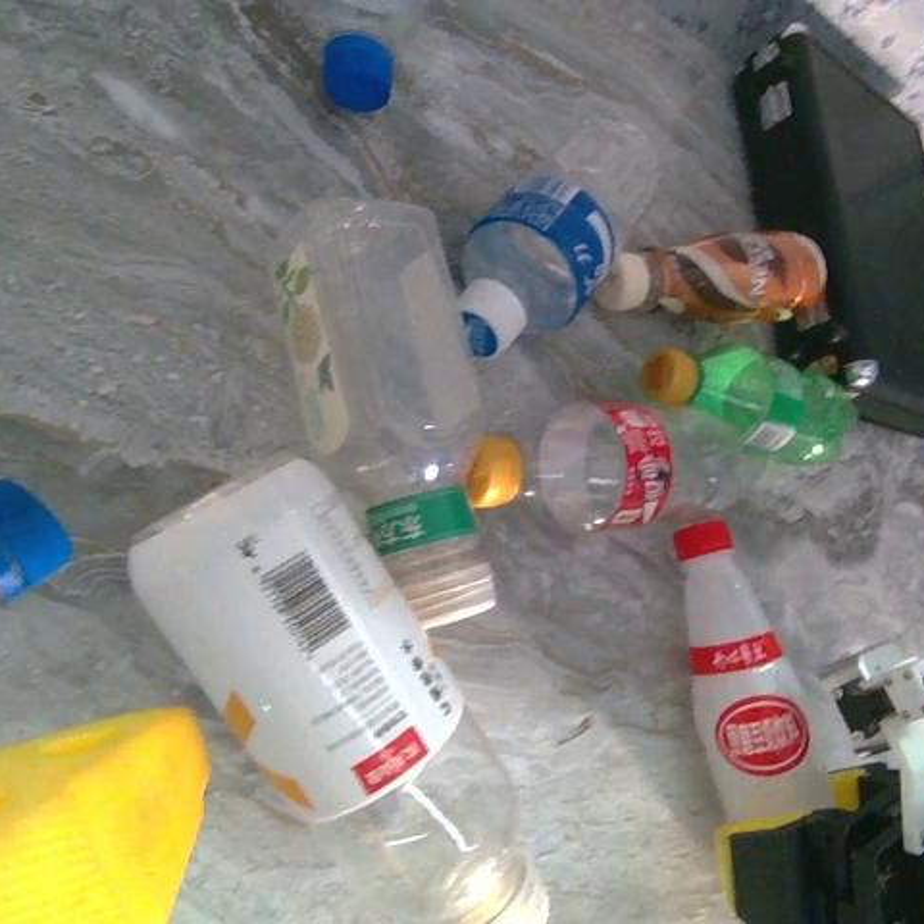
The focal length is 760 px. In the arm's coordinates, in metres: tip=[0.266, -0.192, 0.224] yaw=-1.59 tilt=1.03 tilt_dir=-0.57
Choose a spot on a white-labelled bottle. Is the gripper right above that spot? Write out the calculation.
White-labelled bottle: pixel (299, 655)
Where the gripper would land: (150, 752)
Offset right in the picture ≈ 0.019 m
Offset up in the picture ≈ 0.026 m
Picture right, in the arm's axes = (cos(yaw), sin(yaw)) = (cos(-1.59), sin(-1.59)) = (-0.019, -1.000)
Picture up, in the arm's axes = (-sin(yaw), cos(yaw)) = (1.000, -0.019)
Move = offset right * picture right + offset up * picture up = 0.019 * (-0.019, -1.000) + 0.026 * (1.000, -0.019) = (0.026, -0.019) m
Goal = tip + move = (0.266, -0.192) + (0.026, -0.019) = (0.292, -0.211) m
Length of the move = sqrt(0.026^2 + (-0.019)^2) = 0.032 m
Lined up (within 0.02 m)? 0.032 >= 0.02, so no
